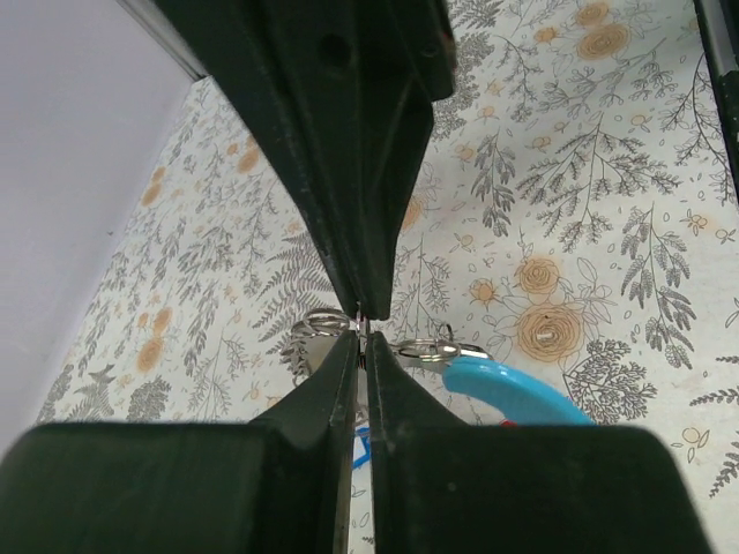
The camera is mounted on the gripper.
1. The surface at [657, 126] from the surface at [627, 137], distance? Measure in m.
0.019 m.
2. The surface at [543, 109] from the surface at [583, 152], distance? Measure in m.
0.063 m.
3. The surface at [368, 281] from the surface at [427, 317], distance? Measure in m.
0.203 m.
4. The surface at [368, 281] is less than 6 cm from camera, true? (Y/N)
N.
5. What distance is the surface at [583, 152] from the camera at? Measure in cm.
33.1 cm.
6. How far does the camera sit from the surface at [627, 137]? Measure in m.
0.319 m.
